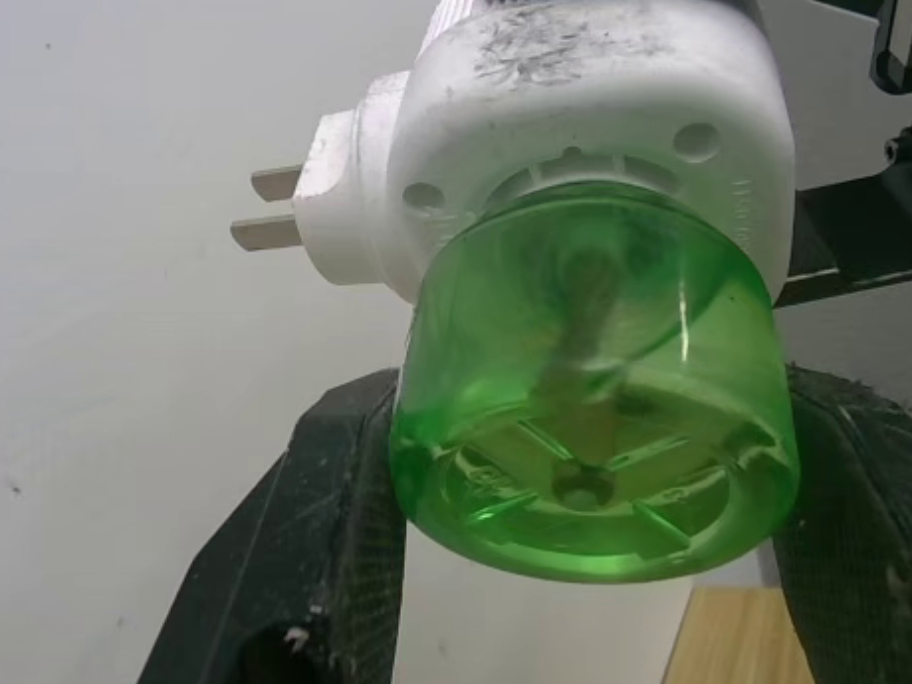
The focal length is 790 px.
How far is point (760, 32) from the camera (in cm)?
9.4
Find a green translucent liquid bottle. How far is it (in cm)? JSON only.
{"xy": [593, 429], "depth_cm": 7.3}
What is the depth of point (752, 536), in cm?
7.8
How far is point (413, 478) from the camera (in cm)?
7.6
